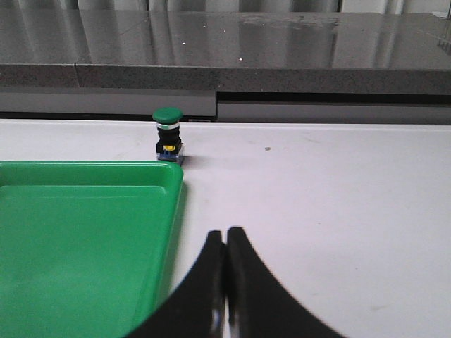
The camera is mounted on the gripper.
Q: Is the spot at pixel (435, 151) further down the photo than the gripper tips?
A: No.
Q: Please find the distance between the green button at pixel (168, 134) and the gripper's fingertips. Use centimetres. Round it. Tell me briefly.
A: roughly 34 cm
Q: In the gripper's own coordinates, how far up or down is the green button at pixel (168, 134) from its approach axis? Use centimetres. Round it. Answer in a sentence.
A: Move 5 cm down.
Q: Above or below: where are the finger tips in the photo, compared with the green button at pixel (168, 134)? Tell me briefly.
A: The finger tips appear below the green button at pixel (168, 134) in the photo.
